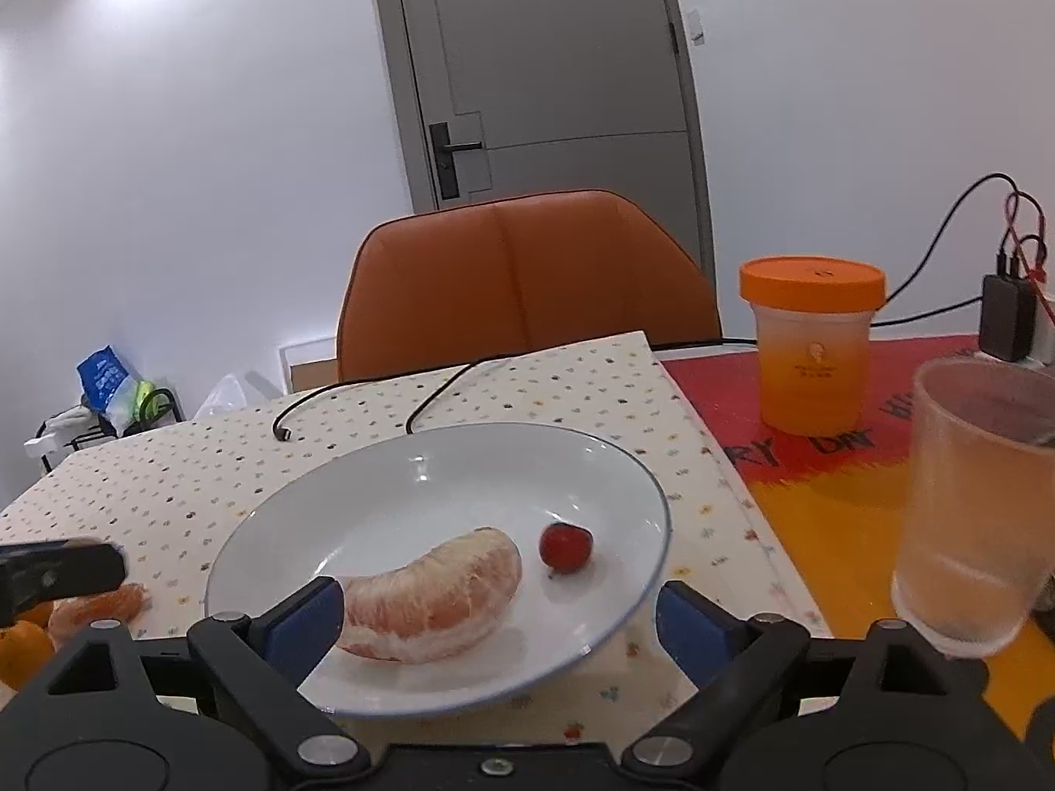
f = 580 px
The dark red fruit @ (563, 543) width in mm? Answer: approx. 23 mm
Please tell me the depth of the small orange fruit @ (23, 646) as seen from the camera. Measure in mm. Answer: approx. 210 mm
